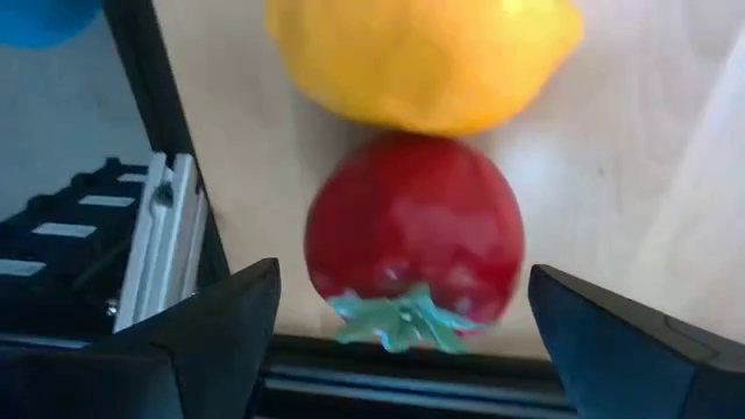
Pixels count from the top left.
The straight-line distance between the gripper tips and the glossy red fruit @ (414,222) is 2 cm.
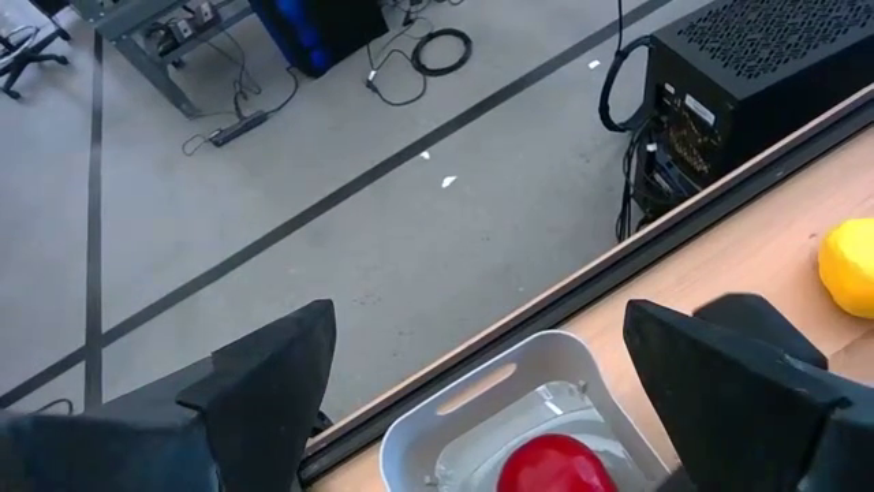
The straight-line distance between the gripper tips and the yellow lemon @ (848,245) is 30 cm.
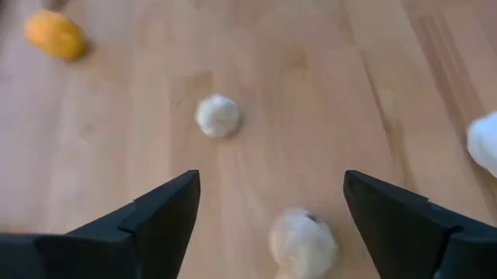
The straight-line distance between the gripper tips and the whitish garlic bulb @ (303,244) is 6 cm.
